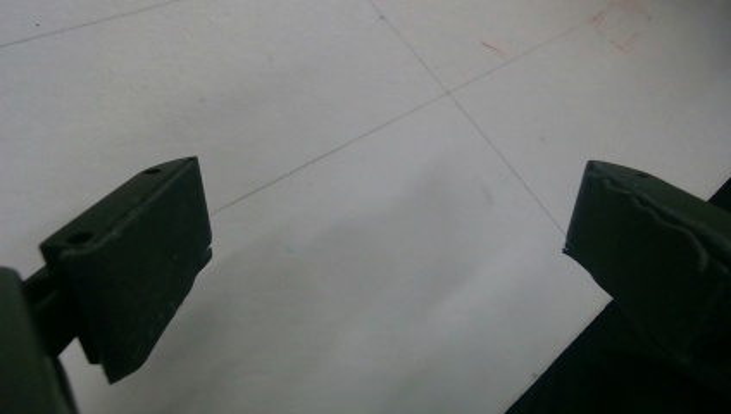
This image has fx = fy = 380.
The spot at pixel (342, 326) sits 12cm from the camera.
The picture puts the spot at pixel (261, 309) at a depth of 12cm.
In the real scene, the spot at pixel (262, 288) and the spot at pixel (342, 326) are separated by 3cm, point to point.
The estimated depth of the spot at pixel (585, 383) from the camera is 13cm.
